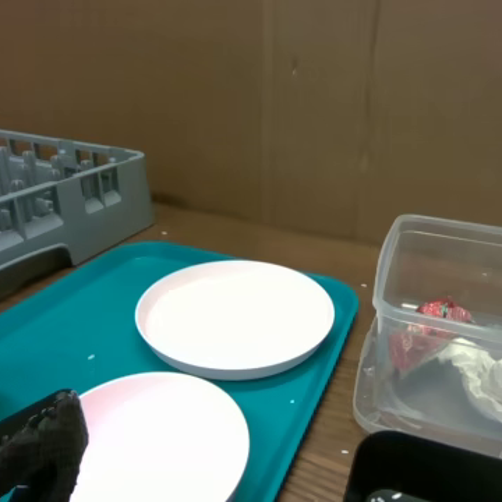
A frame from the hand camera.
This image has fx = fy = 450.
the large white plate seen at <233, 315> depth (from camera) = 0.444 meters
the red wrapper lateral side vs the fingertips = right
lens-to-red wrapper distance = 0.301 meters
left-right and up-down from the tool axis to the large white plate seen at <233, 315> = left 0.066 meters; down 0.173 meters
